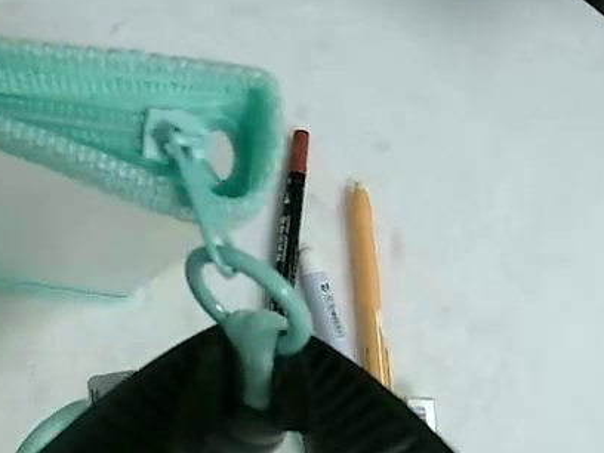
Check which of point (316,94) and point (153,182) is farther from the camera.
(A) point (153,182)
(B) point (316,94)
B
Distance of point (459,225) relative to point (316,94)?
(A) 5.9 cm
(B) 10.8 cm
B
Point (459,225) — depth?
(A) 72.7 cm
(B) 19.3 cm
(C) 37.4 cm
C
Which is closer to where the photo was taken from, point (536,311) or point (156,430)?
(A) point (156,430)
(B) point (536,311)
A
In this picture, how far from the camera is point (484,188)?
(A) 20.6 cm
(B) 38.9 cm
B
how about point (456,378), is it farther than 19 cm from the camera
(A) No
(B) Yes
B
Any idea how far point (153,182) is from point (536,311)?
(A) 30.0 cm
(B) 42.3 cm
A
